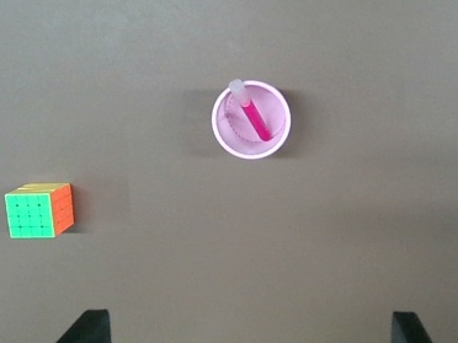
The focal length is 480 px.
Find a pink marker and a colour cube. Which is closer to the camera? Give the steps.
Pink marker: pixel (238, 89), depth ≈ 53.3 cm
Colour cube: pixel (38, 208), depth ≈ 61.2 cm
Compare the depths: 53.3 < 61.2
Closer: pink marker
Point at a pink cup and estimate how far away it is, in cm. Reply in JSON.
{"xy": [235, 134], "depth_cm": 62.4}
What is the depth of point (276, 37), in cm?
62.3
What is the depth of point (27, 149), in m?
0.658
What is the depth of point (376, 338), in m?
0.697
